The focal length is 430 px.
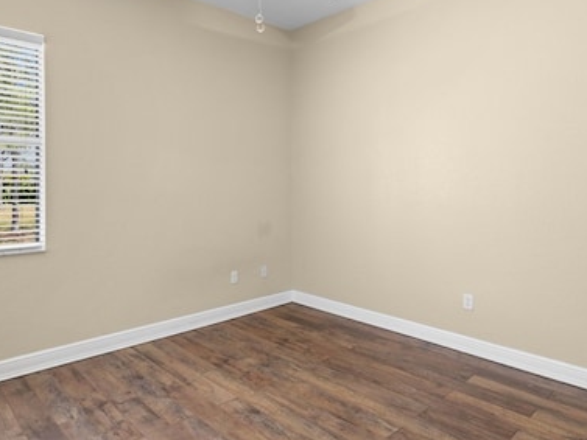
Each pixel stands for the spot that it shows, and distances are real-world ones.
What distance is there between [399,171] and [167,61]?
227 centimetres

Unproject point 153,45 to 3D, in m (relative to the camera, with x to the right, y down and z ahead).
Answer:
(-1.20, -1.49, 3.41)

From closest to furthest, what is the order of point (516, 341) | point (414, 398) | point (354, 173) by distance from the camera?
point (414, 398), point (516, 341), point (354, 173)

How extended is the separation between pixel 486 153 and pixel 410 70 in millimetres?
957

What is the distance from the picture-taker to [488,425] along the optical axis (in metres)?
2.66

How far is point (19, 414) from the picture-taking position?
7.74ft

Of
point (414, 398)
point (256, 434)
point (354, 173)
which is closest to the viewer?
point (256, 434)

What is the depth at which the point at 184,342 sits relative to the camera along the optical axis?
140 inches

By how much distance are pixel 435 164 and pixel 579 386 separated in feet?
5.86

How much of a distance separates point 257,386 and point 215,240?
157 centimetres

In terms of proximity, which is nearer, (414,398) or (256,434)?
(256,434)

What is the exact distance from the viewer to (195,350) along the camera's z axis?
342cm

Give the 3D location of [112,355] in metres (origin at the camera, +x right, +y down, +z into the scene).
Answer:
(-1.42, 1.05, 3.23)

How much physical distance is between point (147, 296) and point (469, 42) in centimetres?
331

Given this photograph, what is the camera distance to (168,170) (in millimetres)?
3626

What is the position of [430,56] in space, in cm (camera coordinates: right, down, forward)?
(111, -138, 370)

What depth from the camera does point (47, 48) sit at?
2.76 metres

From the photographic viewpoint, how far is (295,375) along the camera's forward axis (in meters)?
3.11

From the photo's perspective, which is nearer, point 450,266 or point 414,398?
point 414,398

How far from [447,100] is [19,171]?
10.9ft

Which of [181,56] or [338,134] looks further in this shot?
[338,134]

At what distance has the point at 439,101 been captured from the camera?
12.1 feet

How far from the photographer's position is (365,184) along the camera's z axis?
421cm
